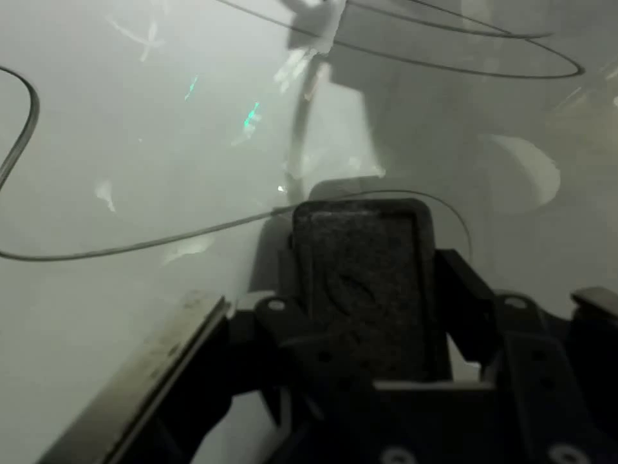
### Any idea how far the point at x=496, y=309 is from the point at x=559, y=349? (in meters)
Approx. 0.025 m

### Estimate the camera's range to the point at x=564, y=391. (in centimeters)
Approx. 8.9 cm

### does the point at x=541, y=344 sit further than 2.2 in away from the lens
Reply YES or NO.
YES

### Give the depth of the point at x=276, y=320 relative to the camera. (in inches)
Approx. 4.5 in

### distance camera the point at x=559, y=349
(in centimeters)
Approx. 10.2 cm

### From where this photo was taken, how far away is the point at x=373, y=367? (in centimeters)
Approx. 14.6 cm

